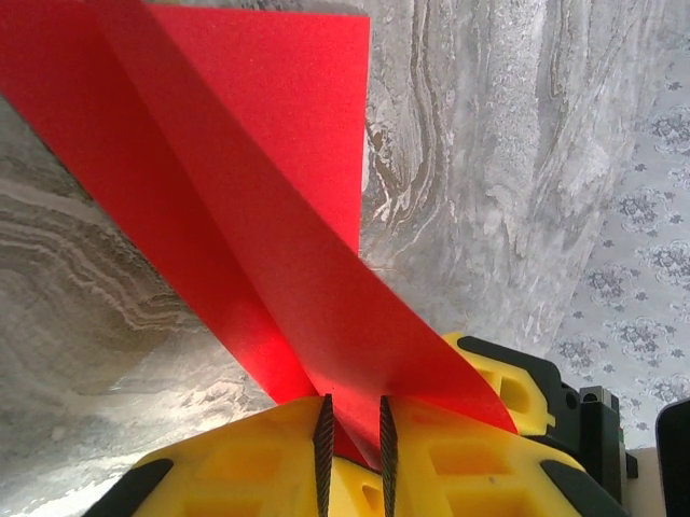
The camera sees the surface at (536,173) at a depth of 10 inches.
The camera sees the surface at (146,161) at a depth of 3 inches.
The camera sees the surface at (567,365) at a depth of 25 inches.
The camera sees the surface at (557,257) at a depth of 16 inches.
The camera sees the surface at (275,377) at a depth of 5 inches.
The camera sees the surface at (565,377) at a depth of 25 inches.
